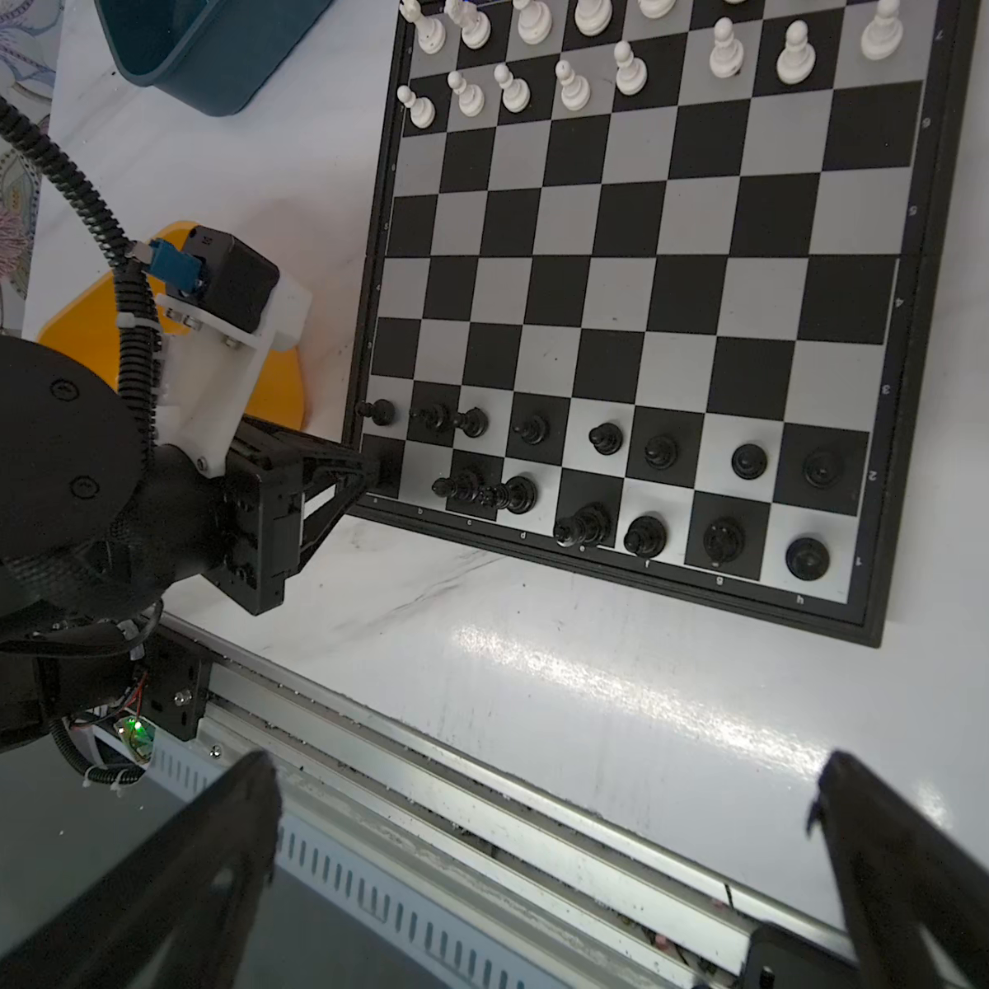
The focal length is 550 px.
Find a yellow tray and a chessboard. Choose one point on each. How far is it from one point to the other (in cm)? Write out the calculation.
Yellow tray: pixel (82, 331), depth: about 44.9 cm
Chessboard: pixel (649, 290), depth: about 28.5 cm
Gap in the image plane: about 42.7 cm
Depth gap = 44.9 - 28.5 = 16.4 cm
Total distance = sqrt(gap in the image plane^2 + depth gap^2) = sqrt(42.7^2 + 16.4^2) = 45.7 cm
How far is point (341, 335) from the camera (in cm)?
39.9
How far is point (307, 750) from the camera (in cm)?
40.4
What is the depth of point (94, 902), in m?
0.063
